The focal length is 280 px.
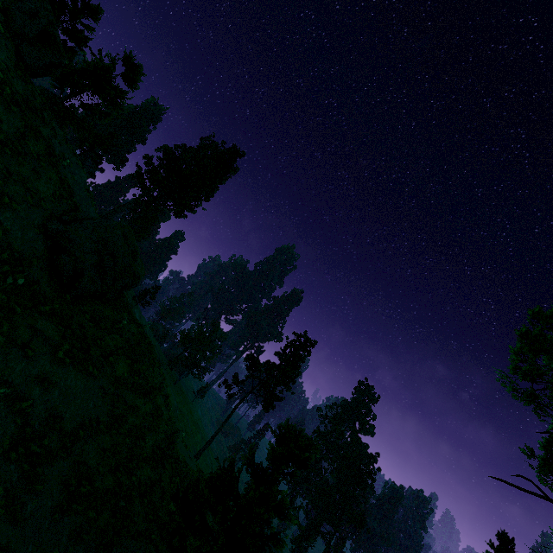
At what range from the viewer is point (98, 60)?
22.1m

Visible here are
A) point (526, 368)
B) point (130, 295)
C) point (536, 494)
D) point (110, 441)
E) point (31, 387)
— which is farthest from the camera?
point (130, 295)

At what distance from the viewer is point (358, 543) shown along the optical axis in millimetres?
78812

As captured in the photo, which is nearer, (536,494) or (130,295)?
(536,494)

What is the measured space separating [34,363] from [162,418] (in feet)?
28.8

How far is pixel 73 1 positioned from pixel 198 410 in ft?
263

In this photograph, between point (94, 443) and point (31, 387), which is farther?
point (94, 443)

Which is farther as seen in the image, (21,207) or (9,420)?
(21,207)

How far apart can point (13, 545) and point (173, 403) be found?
124ft

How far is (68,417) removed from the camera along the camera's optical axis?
397 inches

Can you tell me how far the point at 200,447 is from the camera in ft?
155

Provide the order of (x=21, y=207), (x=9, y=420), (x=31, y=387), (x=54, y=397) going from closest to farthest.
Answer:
(x=9, y=420)
(x=31, y=387)
(x=54, y=397)
(x=21, y=207)

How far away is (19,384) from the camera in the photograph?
8570 millimetres

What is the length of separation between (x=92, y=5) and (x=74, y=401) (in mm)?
21321

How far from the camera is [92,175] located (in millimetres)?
68188

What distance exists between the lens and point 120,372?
44.9 feet

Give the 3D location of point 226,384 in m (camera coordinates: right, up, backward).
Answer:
(-7.70, -16.68, -42.88)

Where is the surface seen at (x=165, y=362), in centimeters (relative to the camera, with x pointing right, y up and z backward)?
(-2398, -1857, -5972)

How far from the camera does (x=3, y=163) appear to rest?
9945 millimetres

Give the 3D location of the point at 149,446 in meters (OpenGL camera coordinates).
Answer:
(-6.52, -8.74, -14.23)

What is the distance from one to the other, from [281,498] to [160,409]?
9.77 metres

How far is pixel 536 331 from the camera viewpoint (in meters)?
17.3

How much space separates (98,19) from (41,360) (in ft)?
65.1
